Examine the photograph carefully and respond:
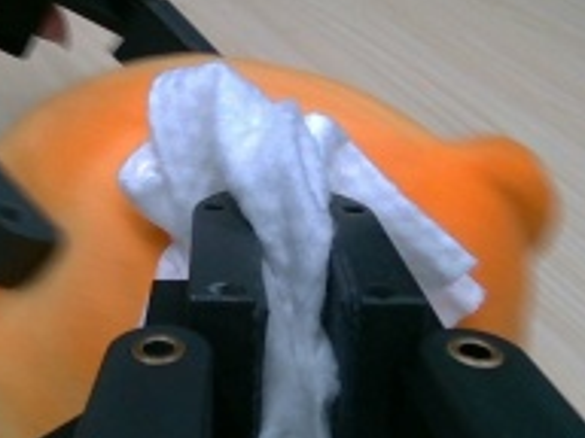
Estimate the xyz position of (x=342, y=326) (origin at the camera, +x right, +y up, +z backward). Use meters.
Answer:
(0.006, -0.013, -0.080)

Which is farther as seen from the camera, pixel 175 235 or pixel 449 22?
pixel 449 22

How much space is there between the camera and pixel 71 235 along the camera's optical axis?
109mm

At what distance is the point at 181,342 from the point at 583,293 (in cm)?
25.0

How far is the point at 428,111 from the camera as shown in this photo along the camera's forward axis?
358 mm

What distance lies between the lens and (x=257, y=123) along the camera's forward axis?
10.2 cm

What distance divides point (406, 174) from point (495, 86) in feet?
0.95

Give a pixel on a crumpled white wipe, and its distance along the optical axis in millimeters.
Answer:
(251, 150), 96 millimeters

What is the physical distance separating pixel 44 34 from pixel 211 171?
0.12 metres

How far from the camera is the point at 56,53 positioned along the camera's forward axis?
33.1 centimetres

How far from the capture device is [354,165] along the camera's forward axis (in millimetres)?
113

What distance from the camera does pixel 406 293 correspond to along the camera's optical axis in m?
0.08

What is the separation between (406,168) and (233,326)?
61mm

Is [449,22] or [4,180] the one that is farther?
[449,22]

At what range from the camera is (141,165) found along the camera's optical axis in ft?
0.35

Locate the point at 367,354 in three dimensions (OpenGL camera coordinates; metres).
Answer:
(0.008, -0.015, -0.076)

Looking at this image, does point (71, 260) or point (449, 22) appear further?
point (449, 22)

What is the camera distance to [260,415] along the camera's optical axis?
0.261ft
